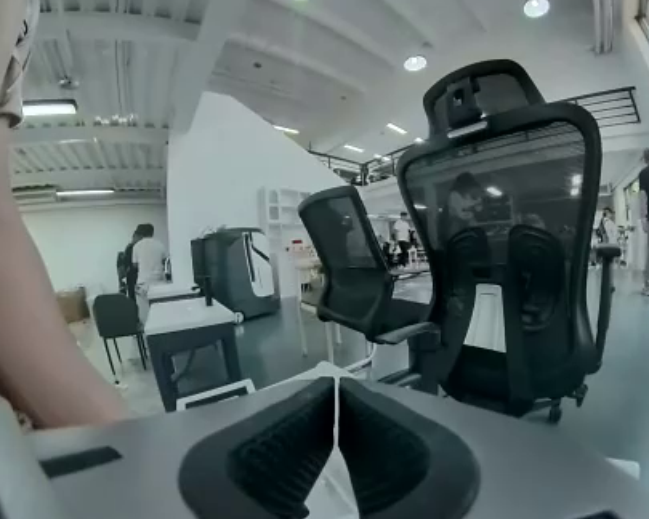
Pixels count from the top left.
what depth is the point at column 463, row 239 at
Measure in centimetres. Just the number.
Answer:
58.9
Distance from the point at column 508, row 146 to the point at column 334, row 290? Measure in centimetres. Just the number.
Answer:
96.2
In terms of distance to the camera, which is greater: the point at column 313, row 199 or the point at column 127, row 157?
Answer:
point at column 127, row 157
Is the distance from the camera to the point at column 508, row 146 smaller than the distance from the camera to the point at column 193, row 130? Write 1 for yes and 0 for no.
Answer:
1
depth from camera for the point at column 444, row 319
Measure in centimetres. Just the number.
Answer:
64.8
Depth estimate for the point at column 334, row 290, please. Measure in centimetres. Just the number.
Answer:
121.2
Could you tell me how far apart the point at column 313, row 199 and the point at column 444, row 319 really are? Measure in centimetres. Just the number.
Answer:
67.8
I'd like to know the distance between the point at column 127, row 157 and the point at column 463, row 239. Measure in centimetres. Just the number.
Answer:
498.6
